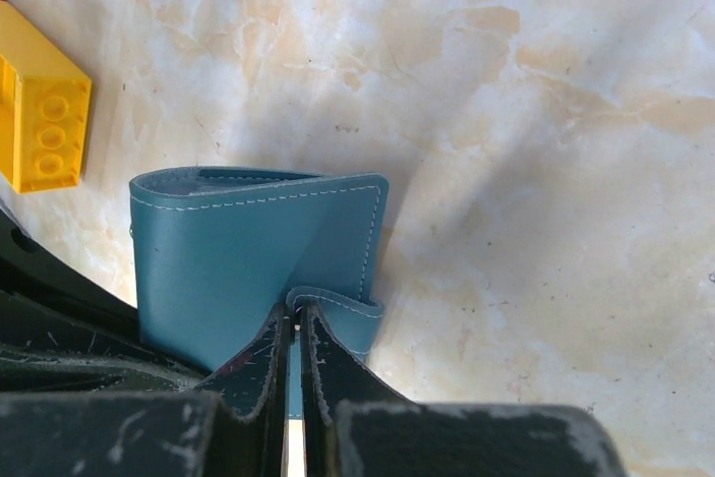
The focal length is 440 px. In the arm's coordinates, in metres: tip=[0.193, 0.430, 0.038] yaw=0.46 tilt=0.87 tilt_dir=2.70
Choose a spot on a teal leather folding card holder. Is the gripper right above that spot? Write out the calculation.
Teal leather folding card holder: pixel (258, 238)
Where the gripper would land: (334, 289)
Gap right in the picture ≈ -0.005 m
Gap up in the picture ≈ 0.026 m
Picture right, in the arm's axes = (cos(yaw), sin(yaw)) = (cos(0.46), sin(0.46)) = (0.896, 0.444)
Picture up, in the arm's axes = (-sin(yaw), cos(yaw)) = (-0.444, 0.896)
Move = gap right × picture right + gap up × picture up = -0.005 × (0.896, 0.444) + 0.026 × (-0.444, 0.896) = (-0.016, 0.021) m
Goal = tip + move = (0.193, 0.430) + (-0.016, 0.021) = (0.177, 0.451) m
Distance to move = √((-0.016)² + 0.021²) = 0.026 m
Lined up (within 0.02 m)? 0.026 ≥ 0.02, so no
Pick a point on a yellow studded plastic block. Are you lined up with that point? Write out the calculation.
Yellow studded plastic block: pixel (12, 65)
Where the gripper would land: (334, 289)
Gap right in the picture ≈ -0.146 m
Gap up in the picture ≈ 0.089 m
Picture right, in the arm's axes = (cos(yaw), sin(yaw)) = (cos(0.46), sin(0.46)) = (0.896, 0.444)
Picture up, in the arm's axes = (-sin(yaw), cos(yaw)) = (-0.444, 0.896)
Move = gap right × picture right + gap up × picture up = -0.146 × (0.896, 0.444) + 0.089 × (-0.444, 0.896) = (-0.170, 0.015) m
Goal = tip + move = (0.193, 0.430) + (-0.170, 0.015) = (0.023, 0.445) m
Distance to move = √((-0.170)² + 0.015²) = 0.171 m
Lined up (within 0.02 m)? 0.171 ≥ 0.02, so no
